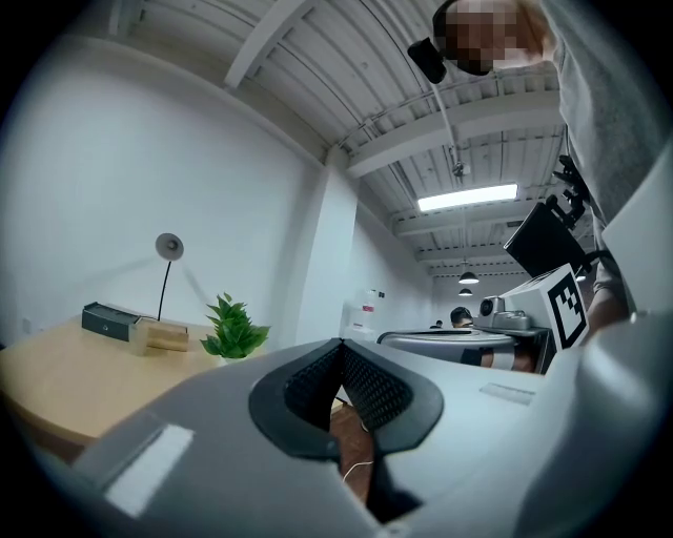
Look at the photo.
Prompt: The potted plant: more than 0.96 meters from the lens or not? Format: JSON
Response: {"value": false}

